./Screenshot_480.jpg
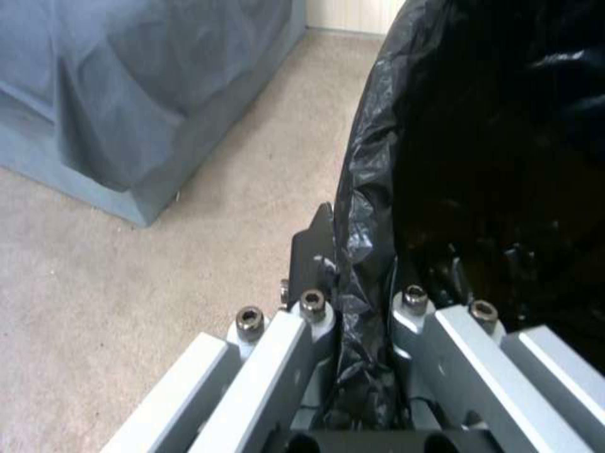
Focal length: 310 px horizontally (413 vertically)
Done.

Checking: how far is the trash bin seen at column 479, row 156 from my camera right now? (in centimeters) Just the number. 17.9
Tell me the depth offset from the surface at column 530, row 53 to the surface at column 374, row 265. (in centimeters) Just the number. -5.1
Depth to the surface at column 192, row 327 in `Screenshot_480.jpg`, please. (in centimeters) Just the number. 48.8
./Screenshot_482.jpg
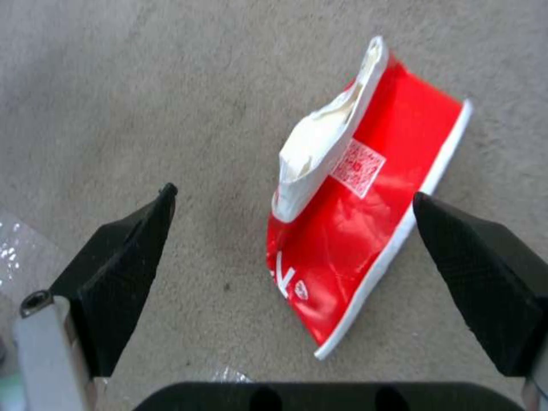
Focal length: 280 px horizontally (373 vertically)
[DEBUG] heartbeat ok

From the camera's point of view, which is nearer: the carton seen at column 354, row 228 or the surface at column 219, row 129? carton seen at column 354, row 228
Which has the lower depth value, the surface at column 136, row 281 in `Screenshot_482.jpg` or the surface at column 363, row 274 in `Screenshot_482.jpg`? surface at column 136, row 281 in `Screenshot_482.jpg`
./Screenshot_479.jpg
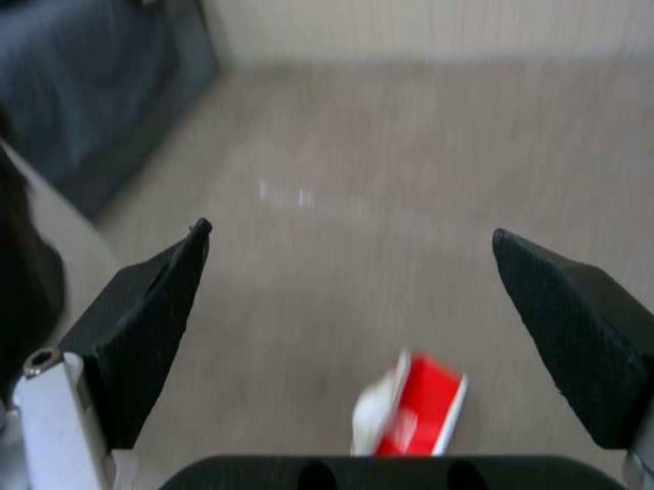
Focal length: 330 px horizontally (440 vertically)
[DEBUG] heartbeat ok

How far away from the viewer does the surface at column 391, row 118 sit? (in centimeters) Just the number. 73.5
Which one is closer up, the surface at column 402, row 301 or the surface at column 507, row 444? surface at column 507, row 444
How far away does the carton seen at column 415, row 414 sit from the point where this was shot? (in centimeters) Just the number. 36.6
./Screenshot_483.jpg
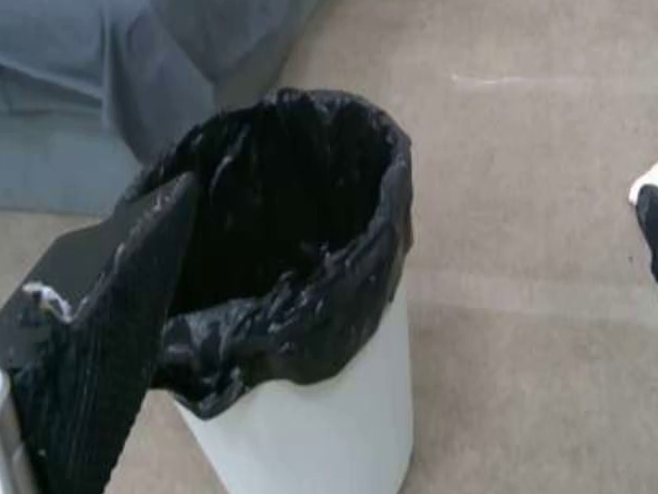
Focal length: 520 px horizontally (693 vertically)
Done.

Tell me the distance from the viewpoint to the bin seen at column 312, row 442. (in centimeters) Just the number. 39.4
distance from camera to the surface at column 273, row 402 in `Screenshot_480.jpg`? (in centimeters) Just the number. 7.3
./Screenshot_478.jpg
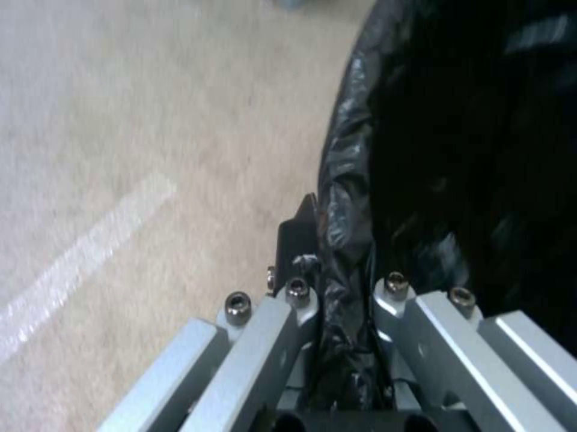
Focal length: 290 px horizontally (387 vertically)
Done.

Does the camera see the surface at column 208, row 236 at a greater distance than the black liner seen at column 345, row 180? Yes
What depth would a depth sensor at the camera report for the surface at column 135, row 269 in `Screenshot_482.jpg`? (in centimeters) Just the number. 9.1
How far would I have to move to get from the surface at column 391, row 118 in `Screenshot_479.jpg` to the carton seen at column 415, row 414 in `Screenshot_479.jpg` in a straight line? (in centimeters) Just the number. 50.9
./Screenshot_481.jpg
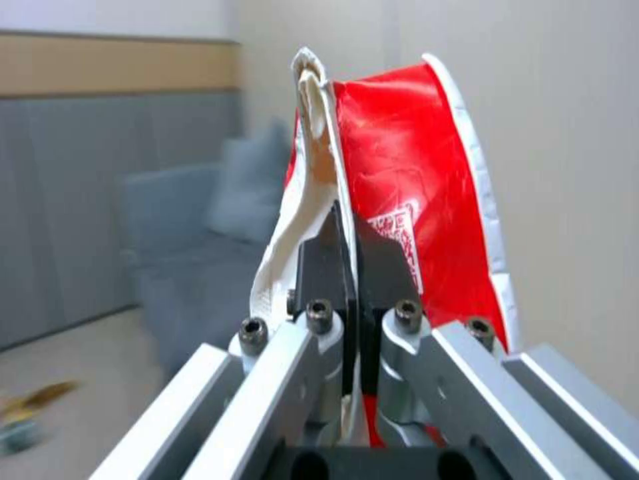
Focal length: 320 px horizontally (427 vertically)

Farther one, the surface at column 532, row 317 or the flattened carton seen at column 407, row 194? surface at column 532, row 317
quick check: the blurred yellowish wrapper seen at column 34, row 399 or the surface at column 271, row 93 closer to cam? blurred yellowish wrapper seen at column 34, row 399
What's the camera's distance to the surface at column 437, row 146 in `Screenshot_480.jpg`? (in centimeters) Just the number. 16.9
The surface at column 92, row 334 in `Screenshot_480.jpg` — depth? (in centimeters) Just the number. 49.9
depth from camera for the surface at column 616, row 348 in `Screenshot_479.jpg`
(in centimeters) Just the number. 7.3
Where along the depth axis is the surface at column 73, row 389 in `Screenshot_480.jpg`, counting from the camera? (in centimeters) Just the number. 45.0
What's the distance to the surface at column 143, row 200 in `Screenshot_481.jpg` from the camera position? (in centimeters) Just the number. 149.9
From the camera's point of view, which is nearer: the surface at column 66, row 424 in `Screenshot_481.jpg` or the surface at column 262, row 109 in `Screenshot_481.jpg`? surface at column 66, row 424 in `Screenshot_481.jpg`
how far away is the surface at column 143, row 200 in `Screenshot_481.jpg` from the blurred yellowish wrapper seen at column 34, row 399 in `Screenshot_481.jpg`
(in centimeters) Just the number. 69.1
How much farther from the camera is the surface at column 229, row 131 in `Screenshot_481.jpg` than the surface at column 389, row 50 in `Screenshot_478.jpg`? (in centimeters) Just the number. 179.7
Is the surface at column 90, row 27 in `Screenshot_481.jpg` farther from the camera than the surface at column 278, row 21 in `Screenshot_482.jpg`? Yes
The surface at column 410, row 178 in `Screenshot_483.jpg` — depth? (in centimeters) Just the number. 39.9
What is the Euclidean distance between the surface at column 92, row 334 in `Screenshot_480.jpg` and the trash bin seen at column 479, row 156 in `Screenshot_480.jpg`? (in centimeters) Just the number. 57.0
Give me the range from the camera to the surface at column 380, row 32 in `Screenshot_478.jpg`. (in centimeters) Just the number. 12.1
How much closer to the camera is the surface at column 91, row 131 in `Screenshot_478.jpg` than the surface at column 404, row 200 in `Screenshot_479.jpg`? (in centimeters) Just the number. 15.0
